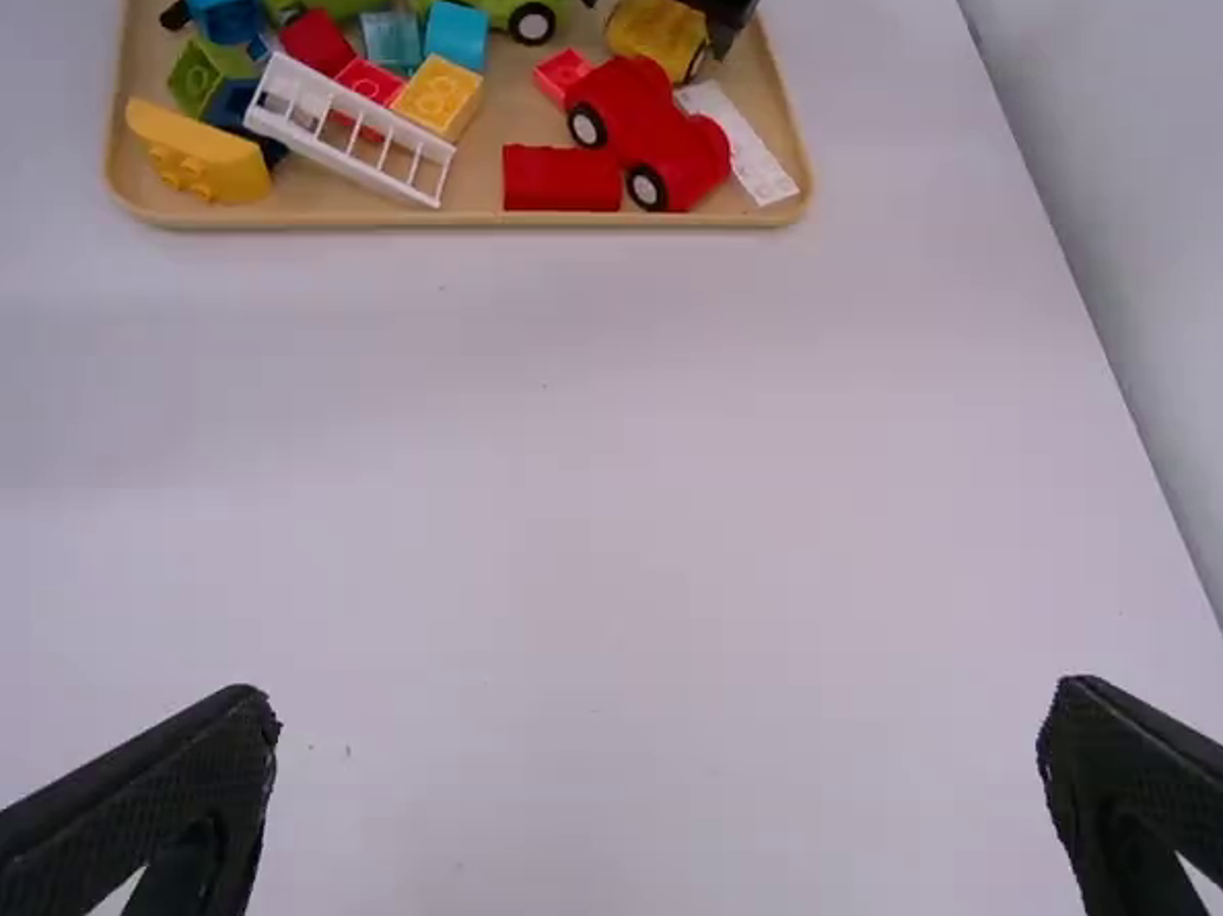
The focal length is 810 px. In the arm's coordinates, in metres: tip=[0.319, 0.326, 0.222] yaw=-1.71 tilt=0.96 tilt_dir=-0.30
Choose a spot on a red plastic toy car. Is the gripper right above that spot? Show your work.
Red plastic toy car: at (651, 134)
Going straight down, the gripper lands at: (518, 817)
Gap right in the image ≈ 0.043 m
Gap up in the image ≈ 0.341 m
Image right, in the arm's axes = (cos(yaw), sin(yaw)) = (cos(-1.71), sin(-1.71)) = (-0.139, -0.990)
Image up, in the arm's axes = (-sin(yaw), cos(yaw)) = (0.990, -0.139)
Move = gap right × image right + gap up × image up = 0.043 × (-0.139, -0.990) + 0.341 × (0.990, -0.139) = (0.332, -0.090) m
Goal = tip + move = (0.319, 0.326) + (0.332, -0.090) = (0.651, 0.236) m
Distance to move = √(0.332² + (-0.090)²) = 0.344 m
Lined up (within 0.02 m)? 0.344 ≥ 0.02, so no
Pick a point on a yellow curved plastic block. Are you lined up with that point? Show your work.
Yellow curved plastic block: at (198, 157)
Going straight down, the gripper lands at: (518, 817)
Gap right in the image ≈ -0.174 m
Gap up in the image ≈ 0.276 m
Image right, in the arm's axes = (cos(yaw), sin(yaw)) = (cos(-1.71), sin(-1.71)) = (-0.139, -0.990)
Image up, in the arm's axes = (-sin(yaw), cos(yaw)) = (0.990, -0.139)
Move = gap right × image right + gap up × image up = -0.174 × (-0.139, -0.990) + 0.276 × (0.990, -0.139) = (0.297, 0.134) m
Goal = tip + move = (0.319, 0.326) + (0.297, 0.134) = (0.616, 0.460) m
Distance to move = √(0.297² + 0.134²) = 0.326 m
Lined up (within 0.02 m)? 0.326 ≥ 0.02, so no
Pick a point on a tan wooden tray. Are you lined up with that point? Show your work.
Tan wooden tray: at (474, 221)
Going straight down, the gripper lands at: (518, 817)
Gap right in the image ≈ -0.047 m
Gap up in the image ≈ 0.283 m
Image right, in the arm's axes = (cos(yaw), sin(yaw)) = (cos(-1.71), sin(-1.71)) = (-0.139, -0.990)
Image up, in the arm's axes = (-sin(yaw), cos(yaw)) = (0.990, -0.139)
Move = gap right × image right + gap up × image up = -0.047 × (-0.139, -0.990) + 0.283 × (0.990, -0.139) = (0.287, 0.007) m
Goal = tip + move = (0.319, 0.326) + (0.287, 0.007) = (0.606, 0.333) m
Distance to move = √(0.287² + 0.007²) = 0.287 m
Lined up (within 0.02 m)? 0.287 ≥ 0.02, so no
